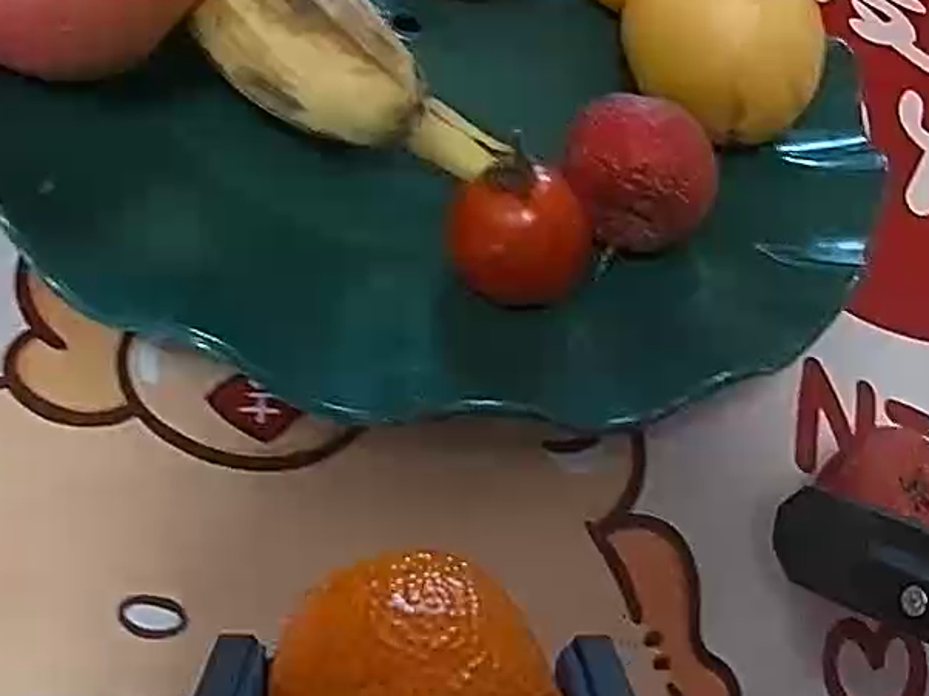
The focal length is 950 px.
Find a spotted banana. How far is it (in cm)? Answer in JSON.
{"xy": [305, 0], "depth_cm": 17.2}
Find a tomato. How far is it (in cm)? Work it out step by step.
Location: (521, 231)
Endpoints: (454, 271), (583, 202)
Size in pixels = sqrt((583 - 454)^2 + (271 - 202)^2) = 146 px
Physical size: about 2.8 cm
Distance = focal length * physical size / size in pixels = 950 * 2.8 / 146 = 18.2 cm
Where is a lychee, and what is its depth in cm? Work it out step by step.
Location: (644, 170)
Endpoints: (603, 98), (682, 241)
Size in pixels = sqrt((682 - 603)^2 + (241 - 98)^2) = 163 px
Physical size: about 3.4 cm
Distance = focal length * physical size / size in pixels = 950 * 3.4 / 163 = 19.8 cm
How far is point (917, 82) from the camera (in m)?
0.291
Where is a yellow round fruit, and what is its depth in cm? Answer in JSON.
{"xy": [724, 39], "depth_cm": 19.6}
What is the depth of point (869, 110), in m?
0.272
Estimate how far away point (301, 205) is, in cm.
19.1
